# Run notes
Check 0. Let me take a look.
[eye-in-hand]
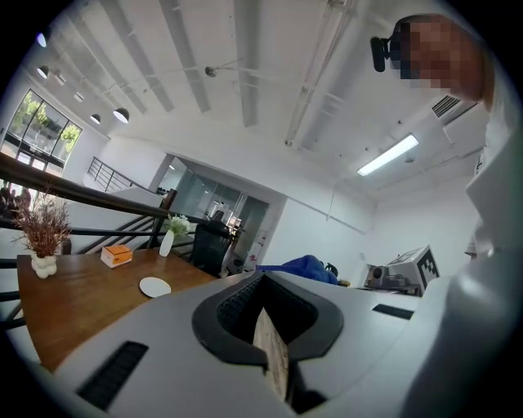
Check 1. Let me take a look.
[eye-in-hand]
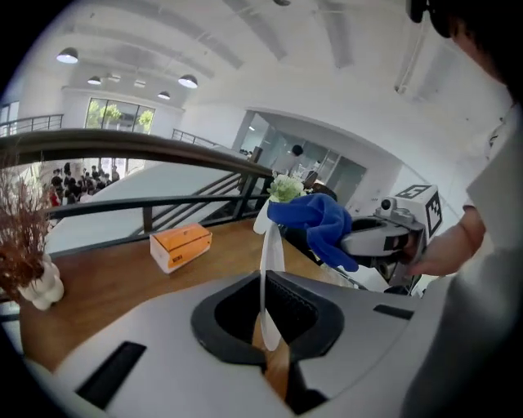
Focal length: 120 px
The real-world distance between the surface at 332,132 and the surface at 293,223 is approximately 3.93 m.
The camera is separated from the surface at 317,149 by 3.58 m.
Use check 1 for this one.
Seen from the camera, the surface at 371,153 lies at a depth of 2.43 m.
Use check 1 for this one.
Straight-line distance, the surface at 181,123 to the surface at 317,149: 6.27 m.
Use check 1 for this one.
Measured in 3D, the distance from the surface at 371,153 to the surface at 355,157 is 0.47 m.
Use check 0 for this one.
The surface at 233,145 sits 2.79 m from the camera.
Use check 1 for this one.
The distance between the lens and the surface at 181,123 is 4.64 m.
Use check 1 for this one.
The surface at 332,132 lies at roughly 2.80 m from the camera.
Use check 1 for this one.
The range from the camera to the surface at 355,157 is 2.80 m.
